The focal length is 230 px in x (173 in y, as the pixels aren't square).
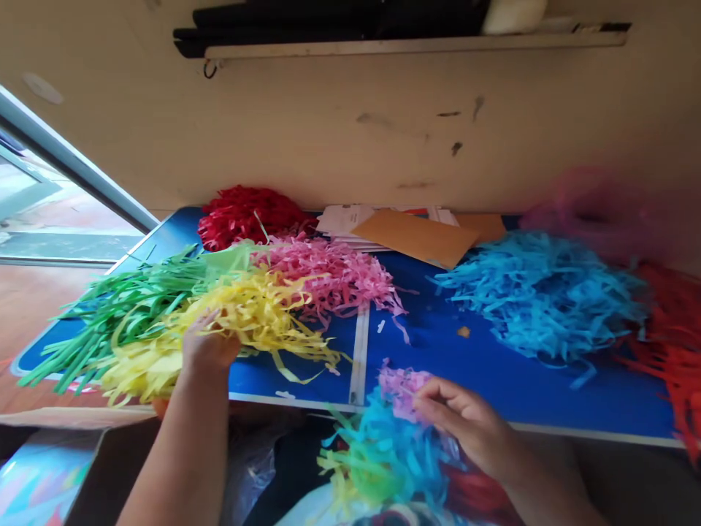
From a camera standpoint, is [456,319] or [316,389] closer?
[316,389]

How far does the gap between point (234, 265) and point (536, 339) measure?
512 mm

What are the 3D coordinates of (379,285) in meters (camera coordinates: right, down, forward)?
(0.055, 0.057, 0.437)

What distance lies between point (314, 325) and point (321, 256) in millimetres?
173

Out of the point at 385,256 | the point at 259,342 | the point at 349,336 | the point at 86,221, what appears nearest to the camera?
the point at 259,342

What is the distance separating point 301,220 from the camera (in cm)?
62.4

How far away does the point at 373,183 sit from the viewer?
59.6cm

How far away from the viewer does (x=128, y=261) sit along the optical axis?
21.53 inches

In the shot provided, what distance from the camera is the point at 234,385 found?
357 millimetres

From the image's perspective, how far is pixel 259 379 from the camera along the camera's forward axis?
37.0 centimetres

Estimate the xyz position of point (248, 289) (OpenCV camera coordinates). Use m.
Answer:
(-0.171, 0.058, 0.383)

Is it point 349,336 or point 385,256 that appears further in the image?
point 385,256

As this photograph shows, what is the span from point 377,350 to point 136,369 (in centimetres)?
38.6

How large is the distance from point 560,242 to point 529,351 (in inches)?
10.18

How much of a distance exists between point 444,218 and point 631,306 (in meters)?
0.391

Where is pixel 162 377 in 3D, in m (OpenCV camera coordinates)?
(-0.289, 0.233, 0.349)

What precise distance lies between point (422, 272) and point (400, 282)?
0.184 feet

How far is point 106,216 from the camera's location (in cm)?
150.1

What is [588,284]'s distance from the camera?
37.4 cm

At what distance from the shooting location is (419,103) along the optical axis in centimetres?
42.4

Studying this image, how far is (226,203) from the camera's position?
592mm

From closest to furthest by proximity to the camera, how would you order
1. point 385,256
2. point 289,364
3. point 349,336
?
point 289,364 < point 349,336 < point 385,256

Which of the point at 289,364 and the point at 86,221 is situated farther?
the point at 86,221
